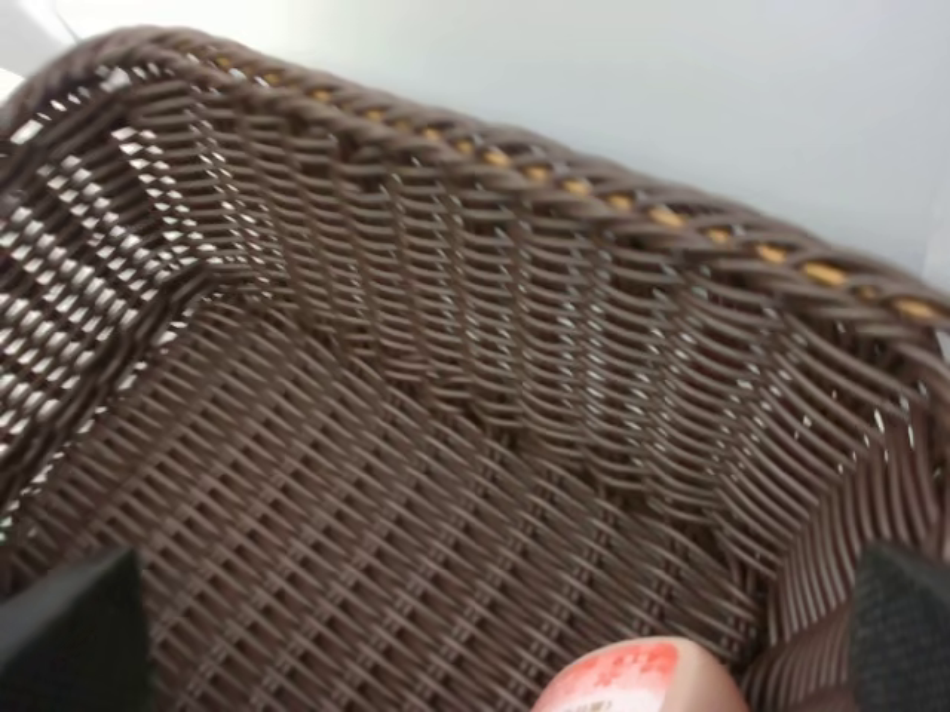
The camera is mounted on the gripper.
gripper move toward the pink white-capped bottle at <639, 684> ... 31 millimetres to the right; 65 millimetres down; 55 millimetres forward.
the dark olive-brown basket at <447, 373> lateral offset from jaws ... 12 millimetres to the left.
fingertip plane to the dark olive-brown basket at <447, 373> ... 160 millimetres.
